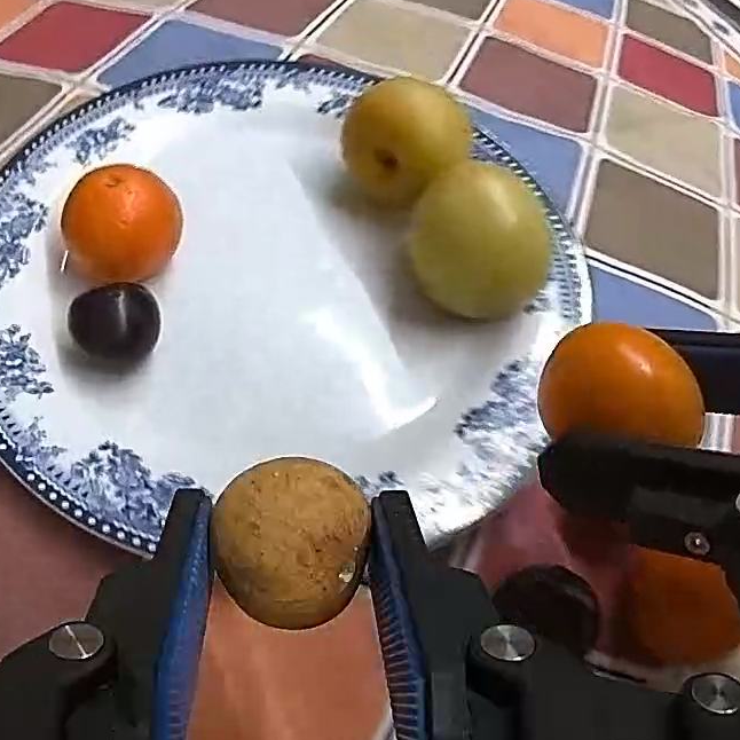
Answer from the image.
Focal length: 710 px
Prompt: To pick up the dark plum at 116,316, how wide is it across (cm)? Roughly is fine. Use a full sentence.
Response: A grasp on the dark plum at 116,316 requires a jaw opening of about 3cm.

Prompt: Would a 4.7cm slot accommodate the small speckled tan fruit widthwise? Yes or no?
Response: yes

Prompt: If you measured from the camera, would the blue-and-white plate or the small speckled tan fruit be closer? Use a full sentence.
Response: Checking the blue-and-white plate against the small speckled tan fruit, the one with less depth is the small speckled tan fruit.

